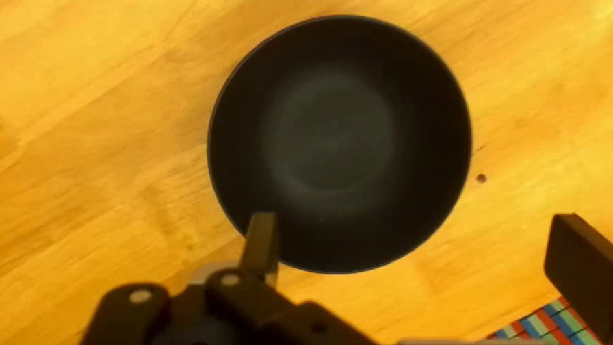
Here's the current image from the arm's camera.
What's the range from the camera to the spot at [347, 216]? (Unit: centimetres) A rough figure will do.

Around 40 cm

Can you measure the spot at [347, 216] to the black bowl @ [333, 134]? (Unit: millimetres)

Around 67 mm

